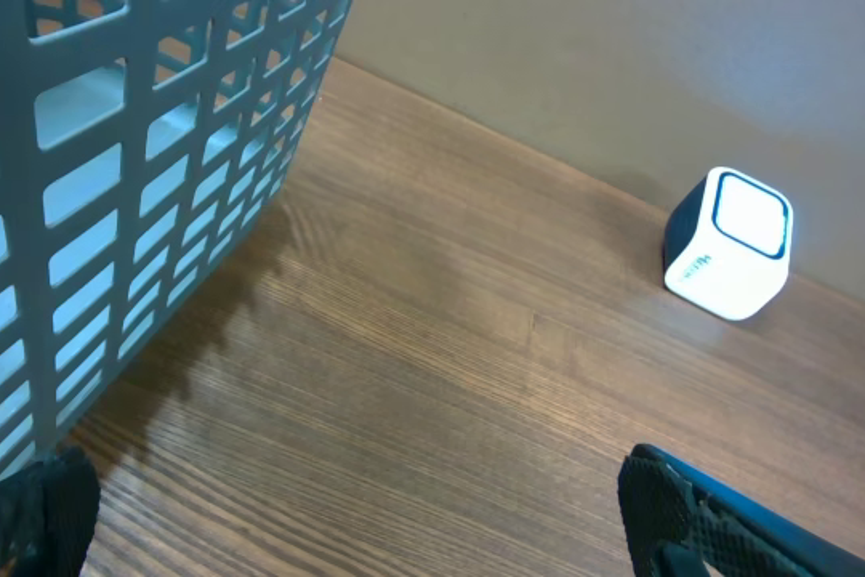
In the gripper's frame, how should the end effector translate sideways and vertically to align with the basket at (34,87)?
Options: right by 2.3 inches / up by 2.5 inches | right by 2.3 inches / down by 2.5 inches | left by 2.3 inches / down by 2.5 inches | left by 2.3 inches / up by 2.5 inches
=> left by 2.3 inches / up by 2.5 inches
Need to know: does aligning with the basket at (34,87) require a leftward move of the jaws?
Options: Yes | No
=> Yes
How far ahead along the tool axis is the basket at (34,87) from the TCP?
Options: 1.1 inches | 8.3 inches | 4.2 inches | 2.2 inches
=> 1.1 inches
